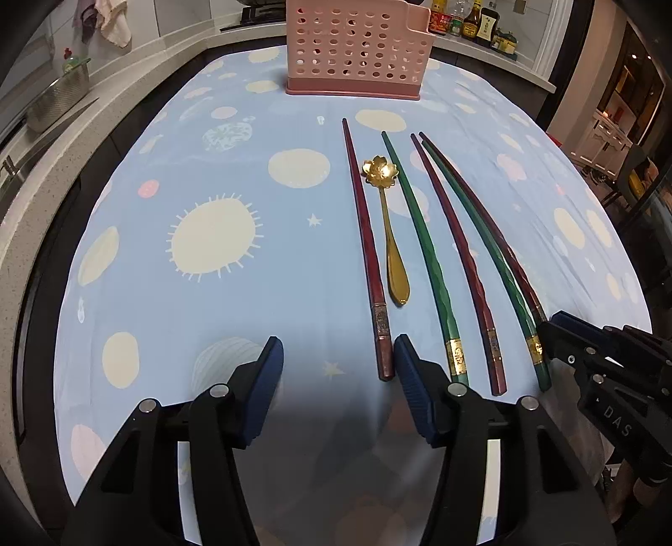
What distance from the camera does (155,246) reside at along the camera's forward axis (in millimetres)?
147

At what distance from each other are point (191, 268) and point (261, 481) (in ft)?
0.416

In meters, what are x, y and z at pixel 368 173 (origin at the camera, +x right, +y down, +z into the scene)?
(0.024, -0.075, 0.183)

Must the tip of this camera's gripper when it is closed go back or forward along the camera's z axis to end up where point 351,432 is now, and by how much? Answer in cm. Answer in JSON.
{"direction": "back", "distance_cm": 2.5}

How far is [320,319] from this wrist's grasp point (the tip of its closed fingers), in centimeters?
1.3

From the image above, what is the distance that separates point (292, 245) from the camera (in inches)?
6.08

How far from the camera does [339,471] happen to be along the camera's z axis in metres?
0.095

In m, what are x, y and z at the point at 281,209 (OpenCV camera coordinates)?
(-0.037, -0.042, 0.168)

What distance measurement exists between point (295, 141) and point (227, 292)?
0.150 metres

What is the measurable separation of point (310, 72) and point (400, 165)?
0.183 metres

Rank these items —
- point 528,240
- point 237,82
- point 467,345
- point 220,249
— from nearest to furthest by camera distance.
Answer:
point 467,345
point 220,249
point 528,240
point 237,82

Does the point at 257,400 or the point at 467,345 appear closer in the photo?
the point at 257,400

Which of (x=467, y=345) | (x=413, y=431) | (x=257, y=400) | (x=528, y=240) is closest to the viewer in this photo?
(x=257, y=400)

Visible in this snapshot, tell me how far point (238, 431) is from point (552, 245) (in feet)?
0.857

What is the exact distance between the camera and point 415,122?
245mm

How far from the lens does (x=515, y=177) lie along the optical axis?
0.709ft

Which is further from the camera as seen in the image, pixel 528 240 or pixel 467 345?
pixel 528 240

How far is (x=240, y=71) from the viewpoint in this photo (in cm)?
32.5

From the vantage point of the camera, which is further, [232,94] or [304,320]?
[232,94]

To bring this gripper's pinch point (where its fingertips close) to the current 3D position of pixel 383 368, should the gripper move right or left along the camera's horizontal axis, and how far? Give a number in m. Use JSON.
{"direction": "right", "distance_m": 0.023}

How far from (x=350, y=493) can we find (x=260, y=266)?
5.25 inches

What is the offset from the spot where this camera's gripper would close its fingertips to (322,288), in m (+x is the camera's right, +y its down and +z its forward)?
(-0.007, -0.026, 0.012)

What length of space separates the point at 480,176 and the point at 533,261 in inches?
3.80

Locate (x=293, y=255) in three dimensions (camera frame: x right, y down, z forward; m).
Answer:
(-0.025, -0.010, 0.151)

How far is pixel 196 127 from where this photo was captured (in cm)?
21.8

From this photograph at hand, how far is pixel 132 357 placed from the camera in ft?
0.364

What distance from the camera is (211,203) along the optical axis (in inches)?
6.61
